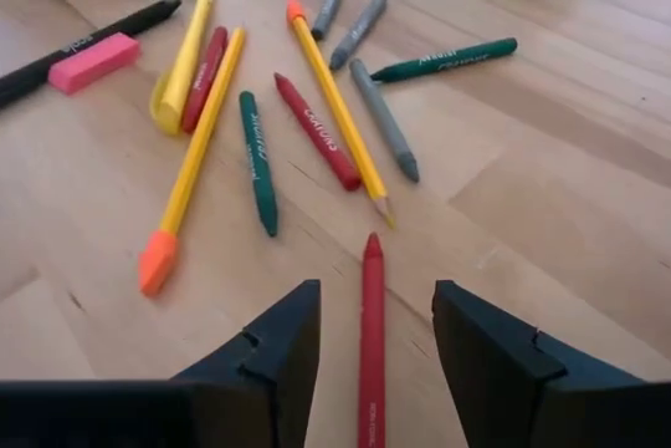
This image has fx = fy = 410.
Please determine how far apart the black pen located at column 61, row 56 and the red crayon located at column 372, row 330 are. 23.1 cm
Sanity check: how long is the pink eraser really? 5.3 cm
